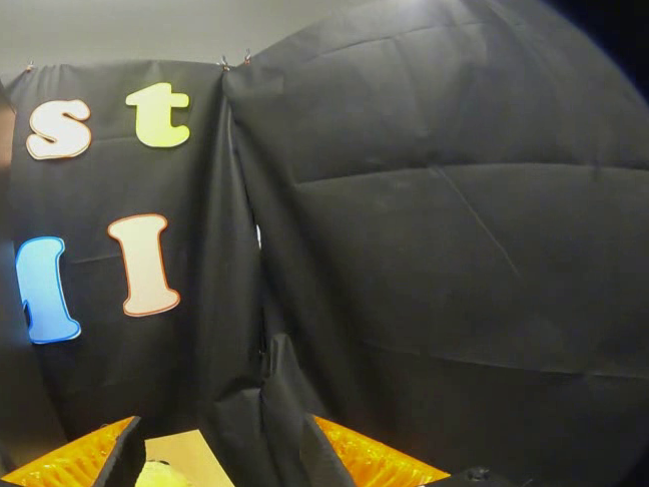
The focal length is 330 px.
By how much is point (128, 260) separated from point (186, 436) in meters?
0.593

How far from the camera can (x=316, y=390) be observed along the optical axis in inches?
30.03

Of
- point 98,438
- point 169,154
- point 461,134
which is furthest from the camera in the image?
point 169,154

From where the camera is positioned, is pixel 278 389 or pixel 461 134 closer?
pixel 461 134

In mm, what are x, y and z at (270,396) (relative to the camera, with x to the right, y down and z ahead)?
(-131, 495, 822)

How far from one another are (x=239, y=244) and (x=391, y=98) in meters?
0.594

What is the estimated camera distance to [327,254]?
0.727 meters

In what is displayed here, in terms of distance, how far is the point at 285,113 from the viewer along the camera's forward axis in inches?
31.39

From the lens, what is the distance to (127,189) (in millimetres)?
759

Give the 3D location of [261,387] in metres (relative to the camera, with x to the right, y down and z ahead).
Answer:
(-0.167, 0.486, 0.862)

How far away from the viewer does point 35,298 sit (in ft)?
1.702

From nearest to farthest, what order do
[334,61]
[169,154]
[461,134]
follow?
[461,134] → [334,61] → [169,154]

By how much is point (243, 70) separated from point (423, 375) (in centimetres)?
108.3

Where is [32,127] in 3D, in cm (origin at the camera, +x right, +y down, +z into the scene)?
(-73.6, -41.6, 55.5)

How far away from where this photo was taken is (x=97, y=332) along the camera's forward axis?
2.150 feet

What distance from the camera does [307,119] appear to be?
75.1 centimetres

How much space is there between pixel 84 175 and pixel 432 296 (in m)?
0.898

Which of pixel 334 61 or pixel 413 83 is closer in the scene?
pixel 413 83

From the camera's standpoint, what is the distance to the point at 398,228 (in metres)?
0.623

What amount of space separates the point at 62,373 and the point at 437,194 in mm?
1001

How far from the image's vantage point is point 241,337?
86.5 centimetres

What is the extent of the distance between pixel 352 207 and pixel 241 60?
0.845 meters

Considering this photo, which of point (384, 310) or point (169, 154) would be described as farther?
point (169, 154)
